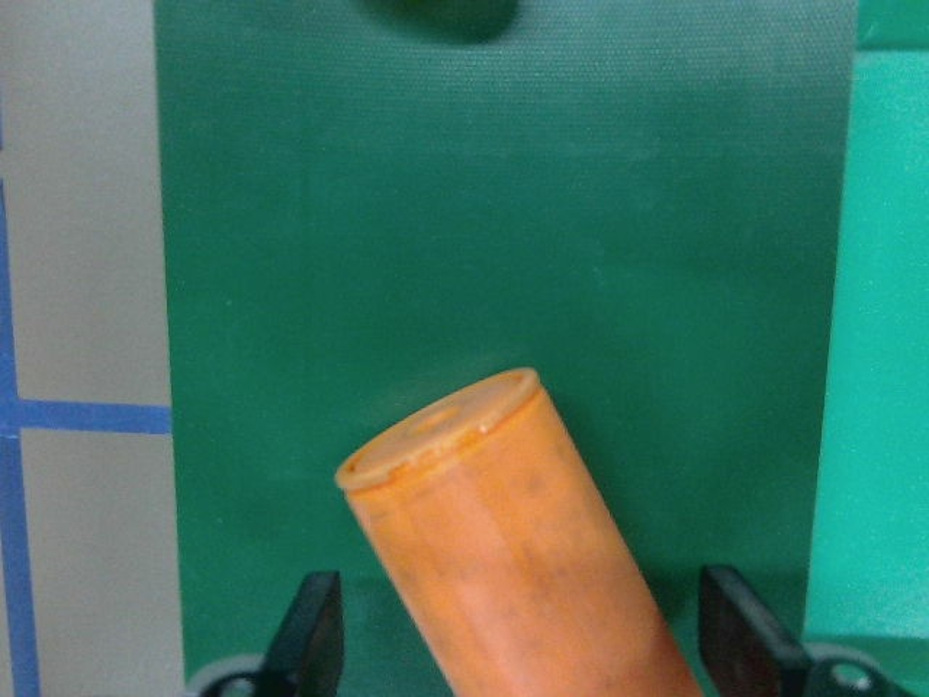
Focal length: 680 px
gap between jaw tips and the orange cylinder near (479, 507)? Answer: 4.6 centimetres.
